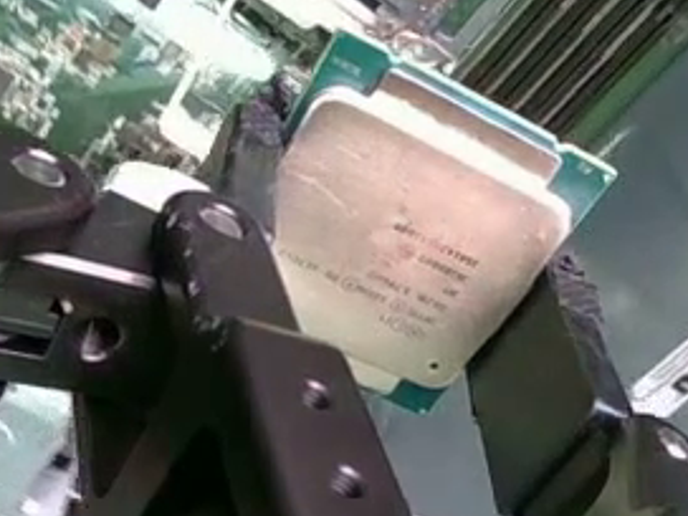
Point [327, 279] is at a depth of 149 millimeters.
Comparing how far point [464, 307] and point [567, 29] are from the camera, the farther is point [567, 29].
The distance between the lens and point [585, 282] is 152 millimeters.
